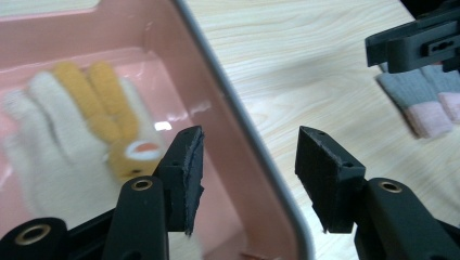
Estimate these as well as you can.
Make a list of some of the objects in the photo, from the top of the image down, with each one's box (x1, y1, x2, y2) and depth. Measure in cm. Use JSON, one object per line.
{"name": "pink plastic bin", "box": [0, 0, 312, 260], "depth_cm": 20.5}
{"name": "yellow animal sock", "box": [53, 62, 122, 143], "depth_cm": 19.8}
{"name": "gray and pink sock", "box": [376, 65, 452, 138], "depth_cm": 37.0}
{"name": "white sock", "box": [28, 72, 107, 161], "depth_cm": 17.5}
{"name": "white sock", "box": [119, 77, 166, 152], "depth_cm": 20.1}
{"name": "white sock", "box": [3, 91, 119, 229], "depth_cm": 15.3}

